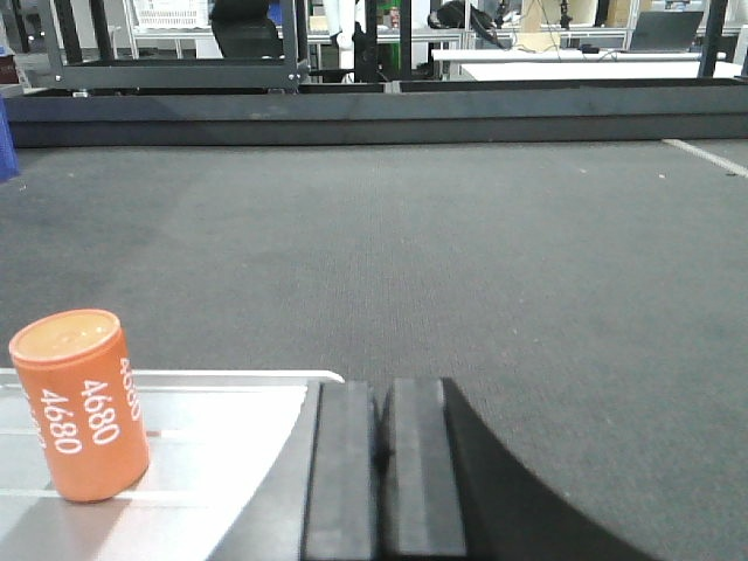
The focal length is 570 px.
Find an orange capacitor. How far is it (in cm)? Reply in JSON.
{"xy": [82, 403], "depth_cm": 25.9}
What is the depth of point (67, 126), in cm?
94.1
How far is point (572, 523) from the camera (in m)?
0.069
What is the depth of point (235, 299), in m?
0.468
